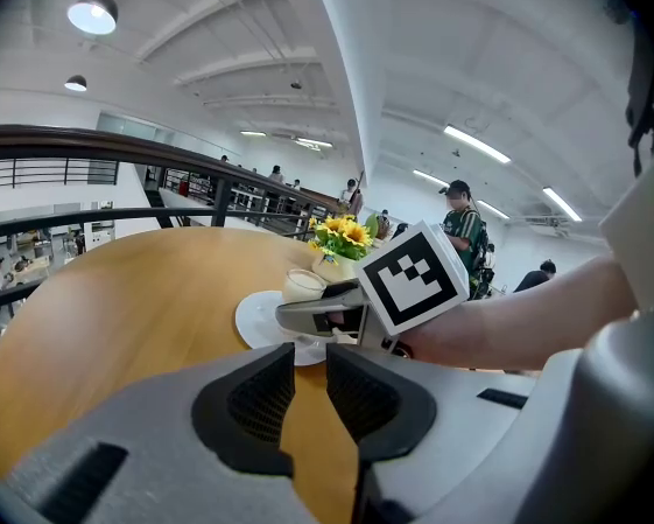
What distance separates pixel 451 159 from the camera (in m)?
3.959

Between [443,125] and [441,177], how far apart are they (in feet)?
9.262

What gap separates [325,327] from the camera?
0.166m

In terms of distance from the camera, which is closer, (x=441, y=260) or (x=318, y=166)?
(x=441, y=260)

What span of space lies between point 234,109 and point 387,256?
7.263 m

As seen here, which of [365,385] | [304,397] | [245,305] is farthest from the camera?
[245,305]

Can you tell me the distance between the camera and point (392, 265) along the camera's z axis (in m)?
0.124

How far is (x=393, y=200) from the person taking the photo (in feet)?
18.275

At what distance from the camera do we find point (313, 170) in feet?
18.984

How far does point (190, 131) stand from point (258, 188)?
241.80 inches

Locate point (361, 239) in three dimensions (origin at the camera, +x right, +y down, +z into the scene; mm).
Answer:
(91, -57, 451)

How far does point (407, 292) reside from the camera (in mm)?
120

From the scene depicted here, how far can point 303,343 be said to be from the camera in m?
0.221

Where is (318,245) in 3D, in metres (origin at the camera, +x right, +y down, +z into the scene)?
(-0.021, -0.043, 0.458)

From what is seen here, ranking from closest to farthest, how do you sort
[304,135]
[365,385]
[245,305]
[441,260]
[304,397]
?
[365,385] < [441,260] < [304,397] < [245,305] < [304,135]

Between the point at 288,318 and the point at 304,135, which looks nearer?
the point at 288,318

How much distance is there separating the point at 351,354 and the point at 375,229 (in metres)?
0.429

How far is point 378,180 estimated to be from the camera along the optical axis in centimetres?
553.4

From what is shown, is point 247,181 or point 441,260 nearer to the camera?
point 441,260

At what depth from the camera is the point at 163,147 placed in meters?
0.363

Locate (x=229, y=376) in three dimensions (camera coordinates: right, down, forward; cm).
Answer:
(-4.2, 5.1, 6.2)

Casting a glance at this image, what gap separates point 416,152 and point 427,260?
5933mm

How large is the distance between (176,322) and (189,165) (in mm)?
615
